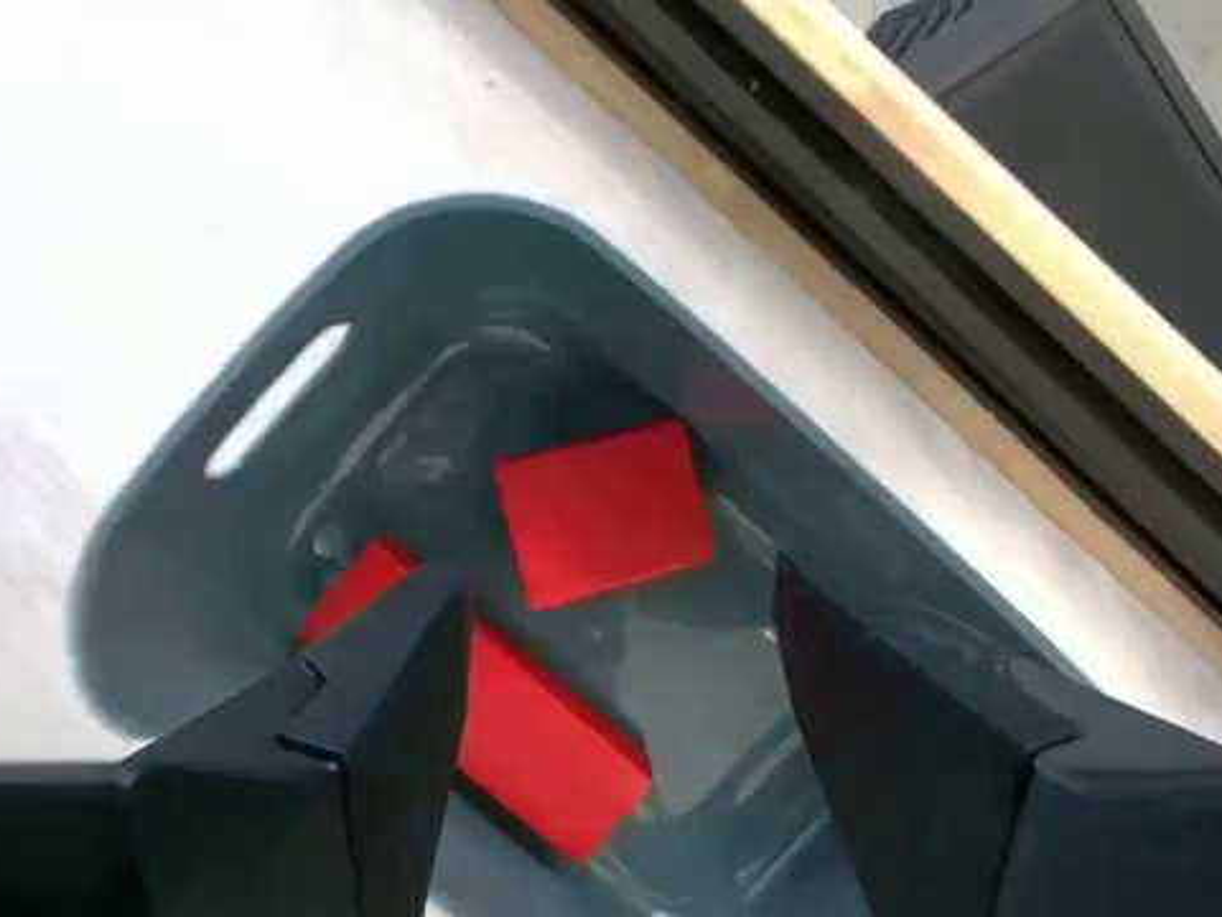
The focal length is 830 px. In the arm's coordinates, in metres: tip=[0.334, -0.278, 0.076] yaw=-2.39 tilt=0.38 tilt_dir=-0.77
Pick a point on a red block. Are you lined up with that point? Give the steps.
Red block: pixel (602, 497)
Spot straight below the gripper: (623, 552)
Error right in the picture ≈ -0.005 m
Error up in the picture ≈ 0.011 m
Picture right, in the arm's axes = (cos(yaw), sin(yaw)) = (cos(-2.39), sin(-2.39)) = (-0.731, -0.683)
Picture up, in the arm's axes = (-sin(yaw), cos(yaw)) = (0.683, -0.731)
Move = error right · picture right + error up · picture up = -0.005 · (-0.731, -0.683) + 0.011 · (0.683, -0.731) = (0.011, -0.005) m
Target = tip + move = (0.334, -0.278) + (0.011, -0.005) = (0.345, -0.283) m
Distance to move = √(0.011² + (-0.005)²) = 0.012 m
Lined up (within 0.02 m)? 0.012 < 0.02, so yes
